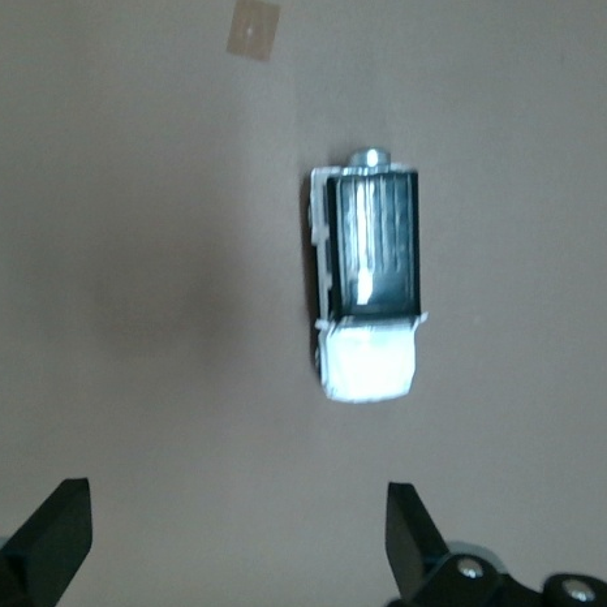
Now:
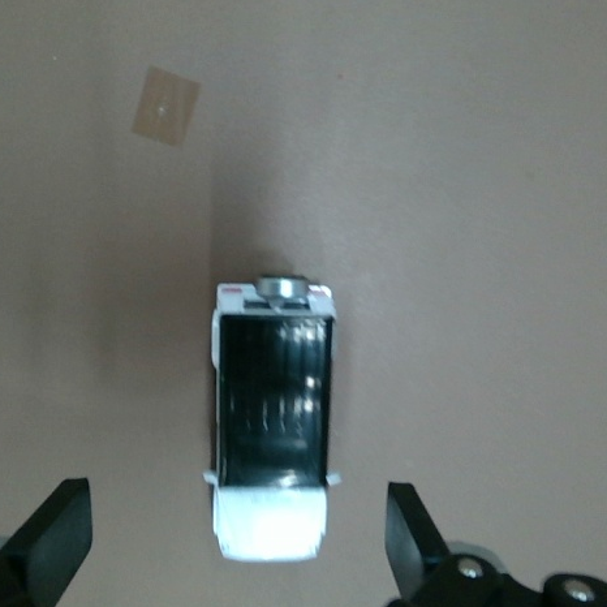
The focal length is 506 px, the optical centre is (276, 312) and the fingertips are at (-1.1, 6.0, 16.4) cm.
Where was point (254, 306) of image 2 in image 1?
[349, 172]
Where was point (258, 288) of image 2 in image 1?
[348, 164]
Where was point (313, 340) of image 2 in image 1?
[402, 192]
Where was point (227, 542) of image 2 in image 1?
[337, 386]
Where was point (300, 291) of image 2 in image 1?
[384, 161]
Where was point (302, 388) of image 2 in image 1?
[395, 237]
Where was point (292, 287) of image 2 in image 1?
[377, 158]
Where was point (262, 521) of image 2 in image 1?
[364, 358]
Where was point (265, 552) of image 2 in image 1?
[364, 391]
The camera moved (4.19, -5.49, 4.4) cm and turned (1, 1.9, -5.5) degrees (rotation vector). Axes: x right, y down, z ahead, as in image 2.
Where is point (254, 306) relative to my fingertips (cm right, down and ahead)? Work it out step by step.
Same point in image 1: (349, 172)
Lens distortion: small
Without the rotation = (349, 172) rotated by (-1, -1.9, 5.5) degrees = (344, 189)
Disparity in y = 189 - 306 = -117 px
Pixels from centre = 189 - 312 = -123 px
Depth = (focal length × move down - pixels from centre × move ahead) / disparity = (506 × (-5.49) - (-123) × 4.4) / (-117) = (-2777.94 - (-541.2)) / (-117) = -2236.74 / (-117) = 19.1 cm
Right of the camera = (x - centre x) × depth / focal length = (254 - 276) × 19.1 / 506 = -0.8 cm
Down from the camera = (y - centre y) × depth / focal length = (306 - 312) × 19.1 / 506 = -0.2 cm
Offset = (right, down, depth) - fingertips = (-0.8, -0.2, 19.1) - (-1.1, 6.0, 16.4) = (0.3, -6.2, 2.7) cm
Between the fingers? no
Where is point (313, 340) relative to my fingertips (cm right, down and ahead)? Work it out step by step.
Same point in image 1: (402, 192)
Lens distortion: small
Without the rotation = (402, 192) rotated by (-1, -1.9, 5.5) degrees = (394, 214)
Disparity in y = 214 - 340 = -126 px
Pixels from centre = 214 - 312 = -98 px
Depth = (focal length × move down - pixels from centre × move ahead) / disparity = (506 × (-5.49) - (-98) × 4.4) / (-126) = (-2777.94 - (-431.2)) / (-126) = -2346.74 / (-126) = 18.6 cm
Right of the camera = (x - centre x) × depth / focal length = (313 - 276) × 18.6 / 506 = 1.4 cm
Down from the camera = (y - centre y) × depth / focal length = (340 - 312) × 18.6 / 506 = 1.0 cm
Offset = (right, down, depth) - fingertips = (1.4, 1.0, 18.6) - (-1.1, 6.0, 16.4) = (2.5, -5.0, 2.2) cm
Between the fingers? no
